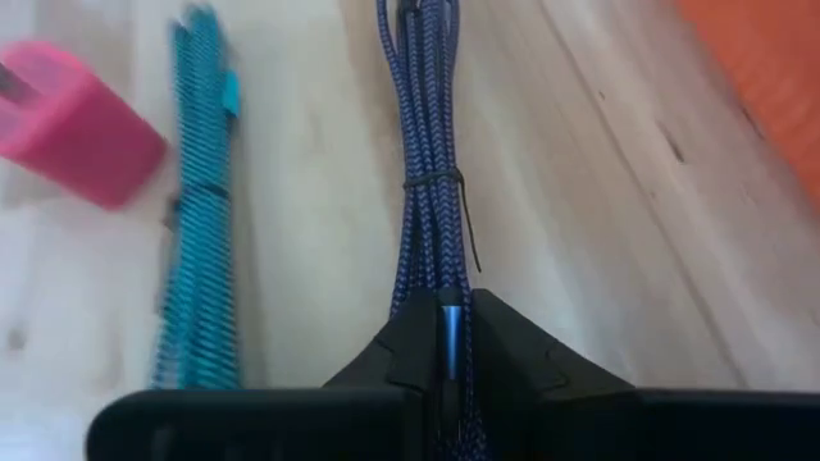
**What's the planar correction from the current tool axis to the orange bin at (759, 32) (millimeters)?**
89 millimeters to the right; 68 millimeters up

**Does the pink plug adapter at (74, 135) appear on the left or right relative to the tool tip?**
left

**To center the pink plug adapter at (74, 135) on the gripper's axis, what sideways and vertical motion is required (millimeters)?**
105 millimeters to the left; 41 millimeters up

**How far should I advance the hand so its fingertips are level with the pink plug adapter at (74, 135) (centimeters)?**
approx. 2 centimeters

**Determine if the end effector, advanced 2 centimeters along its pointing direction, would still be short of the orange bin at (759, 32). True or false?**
true

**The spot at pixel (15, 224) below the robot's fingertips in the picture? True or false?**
false

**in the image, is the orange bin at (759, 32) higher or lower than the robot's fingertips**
higher

